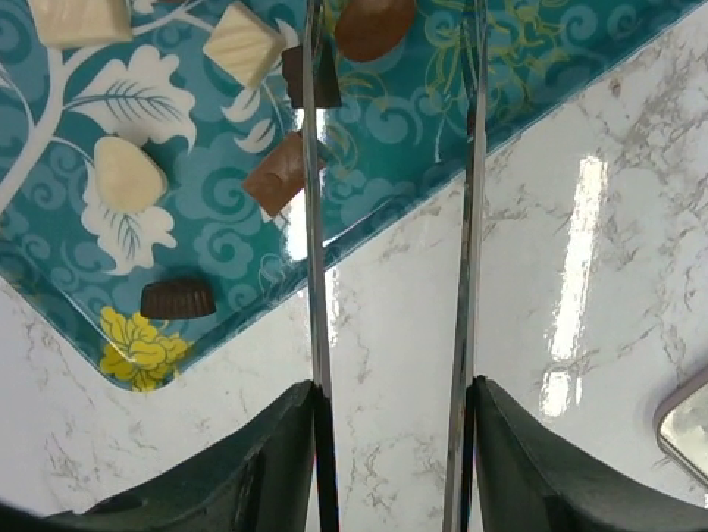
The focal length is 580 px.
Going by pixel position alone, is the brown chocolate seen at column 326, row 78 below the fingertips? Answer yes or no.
No

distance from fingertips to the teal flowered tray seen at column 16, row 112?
About 241mm

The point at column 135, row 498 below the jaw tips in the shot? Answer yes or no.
Yes

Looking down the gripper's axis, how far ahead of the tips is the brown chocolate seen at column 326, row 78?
About 158mm

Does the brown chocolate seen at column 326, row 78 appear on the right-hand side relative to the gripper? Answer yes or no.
No

